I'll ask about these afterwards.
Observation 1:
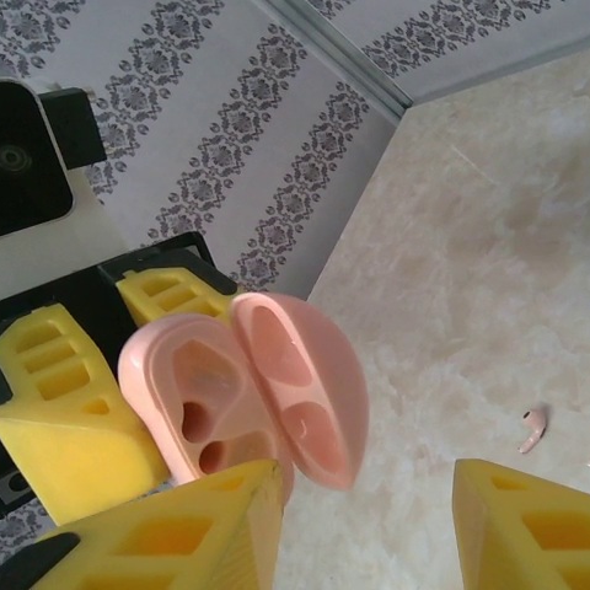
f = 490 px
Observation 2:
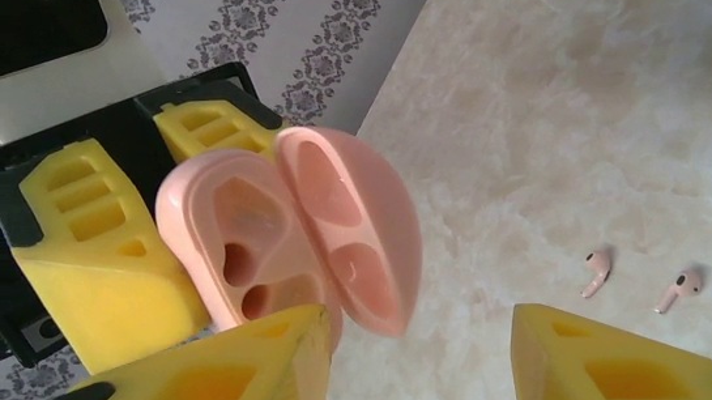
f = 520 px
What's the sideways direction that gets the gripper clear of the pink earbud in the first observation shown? left
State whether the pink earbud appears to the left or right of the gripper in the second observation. right
